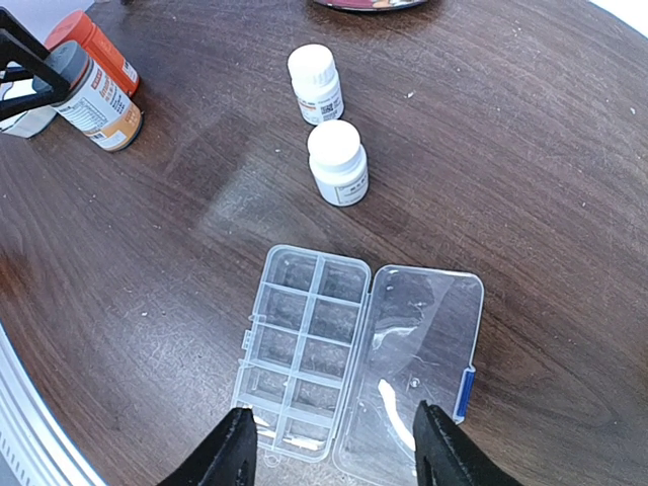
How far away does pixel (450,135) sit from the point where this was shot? Approximately 0.237 metres.
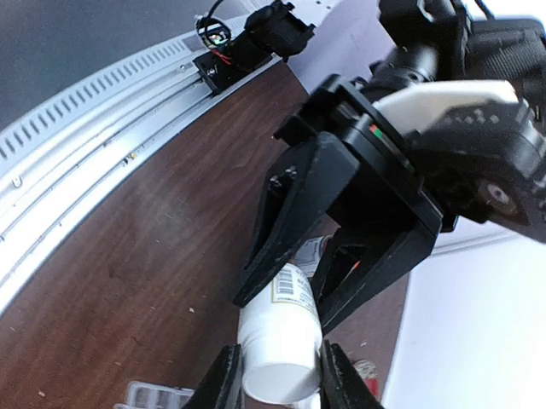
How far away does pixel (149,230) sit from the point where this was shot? Approximately 0.298 metres.
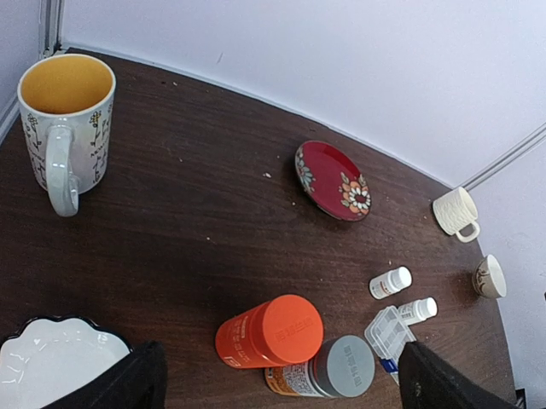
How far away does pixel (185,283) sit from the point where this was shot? Approximately 0.275 metres.
